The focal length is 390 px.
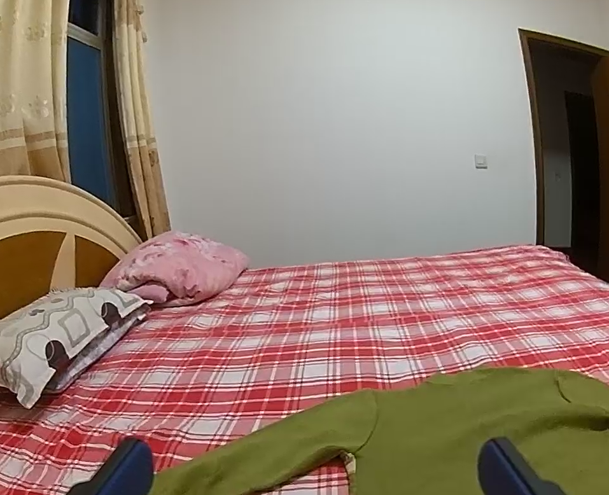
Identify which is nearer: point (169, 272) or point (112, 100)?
point (169, 272)

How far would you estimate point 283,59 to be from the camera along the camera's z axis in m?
2.27

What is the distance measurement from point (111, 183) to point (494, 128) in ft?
7.68

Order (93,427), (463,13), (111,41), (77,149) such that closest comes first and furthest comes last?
(93,427) → (77,149) → (111,41) → (463,13)

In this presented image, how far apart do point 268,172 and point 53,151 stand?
1350 millimetres

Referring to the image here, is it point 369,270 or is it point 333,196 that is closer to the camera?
point 369,270

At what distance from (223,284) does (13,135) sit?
0.95 m

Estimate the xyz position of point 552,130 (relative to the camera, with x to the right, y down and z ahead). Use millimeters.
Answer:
(2779, -1495, 3693)

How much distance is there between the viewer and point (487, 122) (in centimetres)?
234.0

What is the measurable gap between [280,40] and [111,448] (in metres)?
2.41

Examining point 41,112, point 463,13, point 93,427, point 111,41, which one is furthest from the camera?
point 463,13

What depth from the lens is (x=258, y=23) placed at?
2.23 metres

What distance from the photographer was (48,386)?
676 mm

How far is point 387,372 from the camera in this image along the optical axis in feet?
2.25

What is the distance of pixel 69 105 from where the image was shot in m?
1.42

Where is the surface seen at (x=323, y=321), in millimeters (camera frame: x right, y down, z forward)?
(49, 190, 985)

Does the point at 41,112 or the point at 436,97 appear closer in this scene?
the point at 41,112

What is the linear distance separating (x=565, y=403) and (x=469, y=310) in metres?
0.47

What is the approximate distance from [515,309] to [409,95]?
5.950ft

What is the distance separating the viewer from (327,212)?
7.947 ft

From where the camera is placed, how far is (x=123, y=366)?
81.0 cm

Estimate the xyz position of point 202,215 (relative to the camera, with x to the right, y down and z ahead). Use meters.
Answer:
(-0.636, -0.216, 2.402)

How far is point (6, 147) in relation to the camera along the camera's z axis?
3.208 ft
